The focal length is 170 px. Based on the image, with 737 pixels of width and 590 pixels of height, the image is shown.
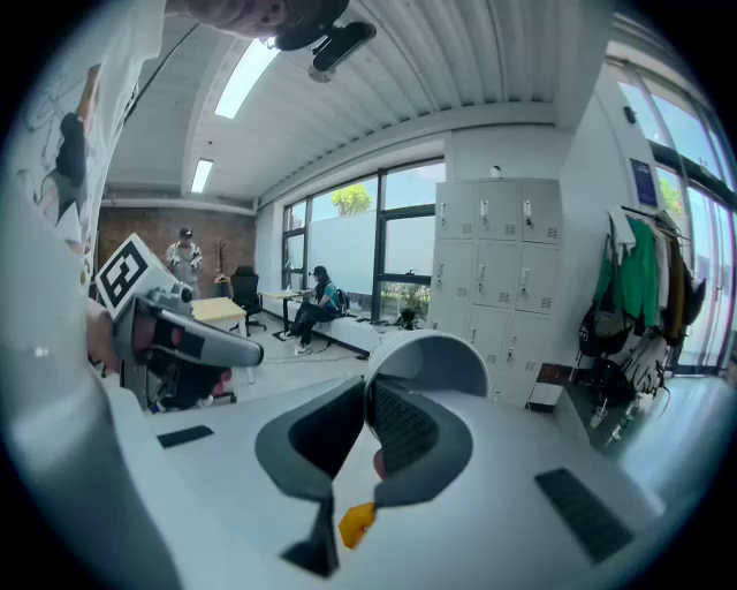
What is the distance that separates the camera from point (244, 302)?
2.688 meters

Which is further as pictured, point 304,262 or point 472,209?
point 304,262

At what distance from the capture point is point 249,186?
112.69 inches

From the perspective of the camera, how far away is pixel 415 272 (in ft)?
6.951

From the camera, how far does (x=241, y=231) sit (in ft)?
11.872

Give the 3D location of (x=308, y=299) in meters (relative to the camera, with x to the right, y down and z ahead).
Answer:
(-0.997, 0.103, 2.716)

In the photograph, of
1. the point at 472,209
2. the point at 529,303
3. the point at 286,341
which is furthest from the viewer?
the point at 286,341

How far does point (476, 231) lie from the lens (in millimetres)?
1062

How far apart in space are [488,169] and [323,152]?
2.261 m

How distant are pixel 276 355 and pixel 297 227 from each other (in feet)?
8.542

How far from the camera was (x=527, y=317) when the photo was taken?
916mm

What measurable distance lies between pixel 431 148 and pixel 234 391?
130.33 inches

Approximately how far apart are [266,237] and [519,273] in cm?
446.2

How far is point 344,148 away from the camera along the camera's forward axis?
200.5 centimetres

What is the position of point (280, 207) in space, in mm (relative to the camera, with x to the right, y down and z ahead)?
(-2032, -1938, 3467)

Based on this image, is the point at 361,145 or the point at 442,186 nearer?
the point at 442,186

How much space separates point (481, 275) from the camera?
1076 mm

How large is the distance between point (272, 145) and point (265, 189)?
1.633 meters

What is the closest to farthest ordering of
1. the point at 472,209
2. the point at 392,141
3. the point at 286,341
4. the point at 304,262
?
the point at 472,209 < the point at 392,141 < the point at 286,341 < the point at 304,262

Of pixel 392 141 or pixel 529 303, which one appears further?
pixel 392 141

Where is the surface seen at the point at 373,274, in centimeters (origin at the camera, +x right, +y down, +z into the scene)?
(6.1, -24.9, 238.8)

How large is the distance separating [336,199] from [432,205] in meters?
1.658

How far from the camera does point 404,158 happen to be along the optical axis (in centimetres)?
183.4
